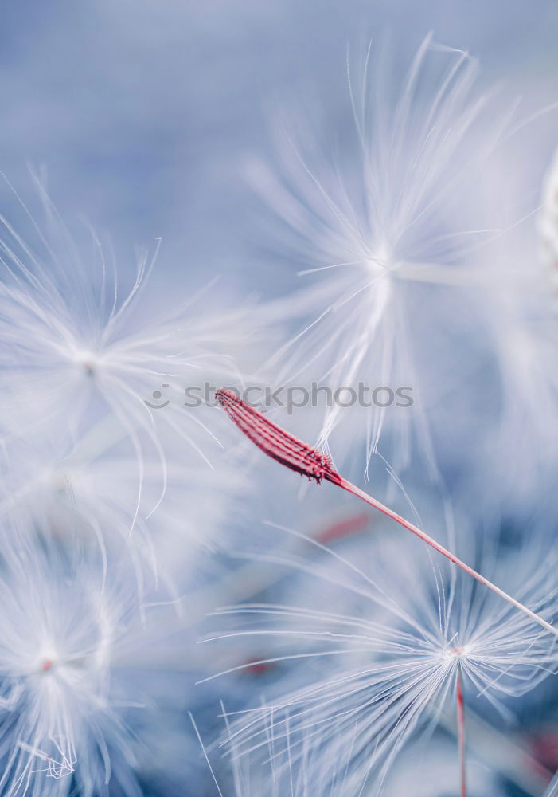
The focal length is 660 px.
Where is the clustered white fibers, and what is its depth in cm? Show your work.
Pixel: (390, 245)
Opposite edges: (352, 455), (428, 37)
Size in pixels = √((428 - 352)² + (455 - 37)²) = 425 px
Physical size ≈ 1.1 cm
Depth = focal length · physical size / size in pixels = 660 · 1.1 / 425 = 1.7 cm
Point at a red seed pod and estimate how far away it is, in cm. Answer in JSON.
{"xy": [277, 440], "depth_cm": 1.6}
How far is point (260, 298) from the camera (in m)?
0.018
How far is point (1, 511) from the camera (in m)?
0.018
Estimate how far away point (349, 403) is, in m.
0.018
